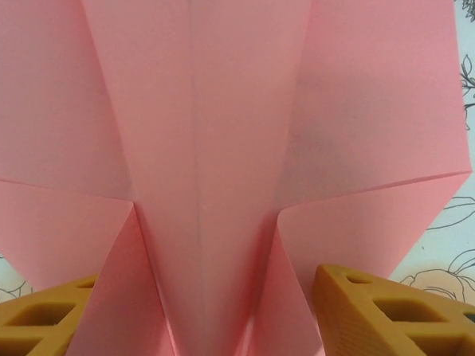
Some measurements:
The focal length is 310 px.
distance from fingertips to the plane seen at (204, 133): 1.8 in
